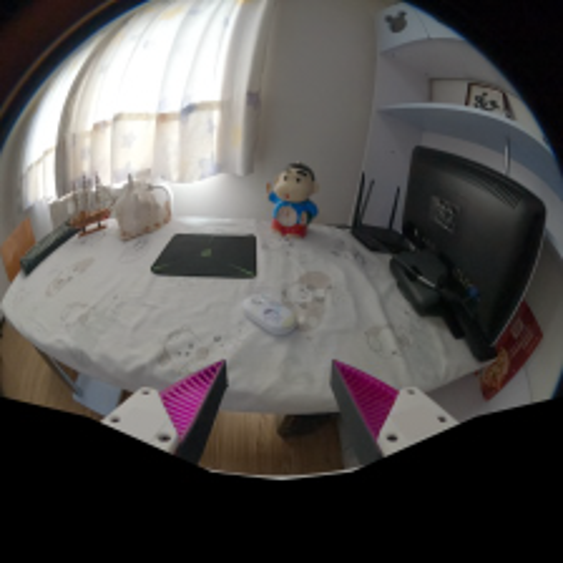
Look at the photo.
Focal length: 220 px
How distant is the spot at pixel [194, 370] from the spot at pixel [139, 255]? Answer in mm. 383 mm
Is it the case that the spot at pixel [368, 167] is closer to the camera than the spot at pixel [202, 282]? Nope
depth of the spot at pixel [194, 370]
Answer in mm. 282 mm
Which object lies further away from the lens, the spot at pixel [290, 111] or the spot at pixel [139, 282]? The spot at pixel [290, 111]
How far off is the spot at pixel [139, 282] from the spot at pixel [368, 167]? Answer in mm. 933 mm
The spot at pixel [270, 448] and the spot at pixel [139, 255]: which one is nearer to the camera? The spot at pixel [139, 255]
